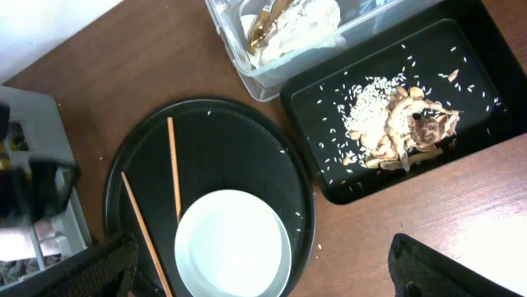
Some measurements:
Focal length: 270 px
### To get the tool pointing straight at the black rectangular tray at <454, 24>, which way do I go and by how much? Give it in centimetres.
26.4 right and 7.4 up

### how far forward along the approach axis is the black rectangular tray at <454, 24> relative to the finger tips
Give it in centimetres. Just the number.
33.2

